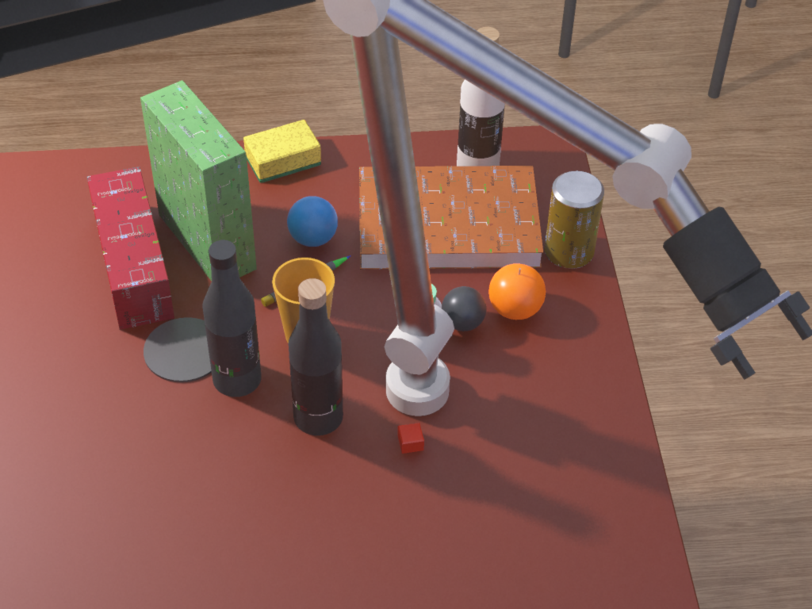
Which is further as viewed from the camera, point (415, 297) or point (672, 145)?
point (415, 297)

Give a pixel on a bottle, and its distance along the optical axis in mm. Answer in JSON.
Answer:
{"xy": [315, 364], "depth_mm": 1640}

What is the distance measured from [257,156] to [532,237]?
39.5cm

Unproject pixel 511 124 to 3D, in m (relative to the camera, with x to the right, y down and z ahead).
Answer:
(0.250, -0.426, 3.450)

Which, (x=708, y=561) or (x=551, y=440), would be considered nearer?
(x=551, y=440)

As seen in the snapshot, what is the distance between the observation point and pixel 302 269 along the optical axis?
5.901 ft

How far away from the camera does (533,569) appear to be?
1.629 meters

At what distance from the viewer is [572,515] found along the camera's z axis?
1.677m

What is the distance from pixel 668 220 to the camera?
4.729ft

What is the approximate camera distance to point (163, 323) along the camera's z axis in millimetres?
1854

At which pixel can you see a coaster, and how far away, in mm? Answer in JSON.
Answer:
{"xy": [178, 350], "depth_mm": 1819}

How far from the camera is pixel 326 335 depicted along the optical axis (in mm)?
1628

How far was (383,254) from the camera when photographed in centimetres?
190.1

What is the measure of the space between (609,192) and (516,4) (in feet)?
2.298

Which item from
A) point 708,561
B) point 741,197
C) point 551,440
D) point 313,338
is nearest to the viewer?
point 313,338

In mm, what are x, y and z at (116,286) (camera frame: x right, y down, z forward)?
(-354, -22, 1793)

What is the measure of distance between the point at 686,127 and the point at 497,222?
1.639 m

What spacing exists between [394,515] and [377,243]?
0.400 m

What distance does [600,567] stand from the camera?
1.632 meters
